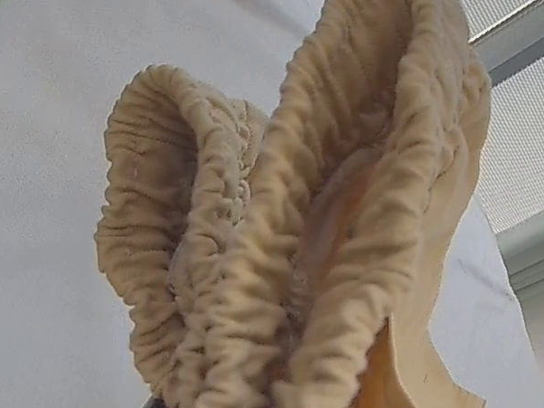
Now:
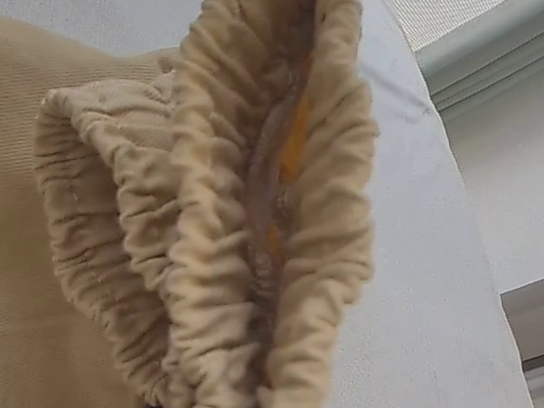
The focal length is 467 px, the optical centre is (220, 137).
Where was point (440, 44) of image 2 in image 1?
[516, 231]
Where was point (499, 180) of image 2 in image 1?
out of view
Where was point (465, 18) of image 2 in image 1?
[541, 206]
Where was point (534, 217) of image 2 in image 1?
out of view
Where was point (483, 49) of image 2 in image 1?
out of view
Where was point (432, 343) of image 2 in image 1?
out of view
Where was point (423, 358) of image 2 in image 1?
out of view
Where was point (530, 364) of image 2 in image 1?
out of view
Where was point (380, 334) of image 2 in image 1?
out of view
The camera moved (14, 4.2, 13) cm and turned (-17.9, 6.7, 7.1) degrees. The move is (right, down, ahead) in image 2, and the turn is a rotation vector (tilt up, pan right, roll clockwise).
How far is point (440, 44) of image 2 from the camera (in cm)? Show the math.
Match in image 1: (516, 231)
Lens distortion: too large to triangulate
Estimated depth ≈ 158.8 cm
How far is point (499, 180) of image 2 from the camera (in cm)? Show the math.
Match in image 1: out of view, so can't triangulate
Estimated depth ≈ 166.2 cm
